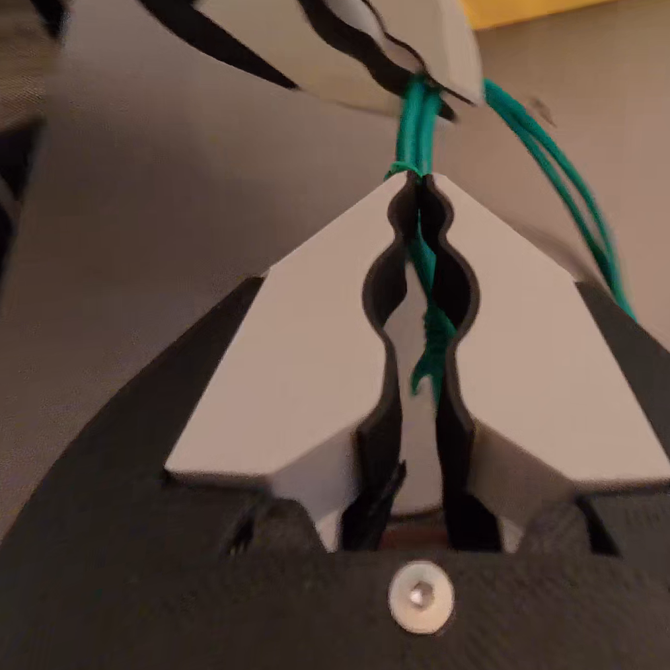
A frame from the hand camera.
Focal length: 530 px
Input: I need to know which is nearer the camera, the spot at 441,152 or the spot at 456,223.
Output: The spot at 456,223.
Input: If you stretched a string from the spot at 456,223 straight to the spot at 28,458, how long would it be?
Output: 24.8 cm.
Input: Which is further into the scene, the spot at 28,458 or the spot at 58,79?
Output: The spot at 58,79.
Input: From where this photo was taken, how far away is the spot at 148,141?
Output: 33.1 cm.
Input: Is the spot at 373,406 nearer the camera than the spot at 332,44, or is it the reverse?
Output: The spot at 373,406.
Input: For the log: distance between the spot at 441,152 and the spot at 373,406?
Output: 26.4 cm.
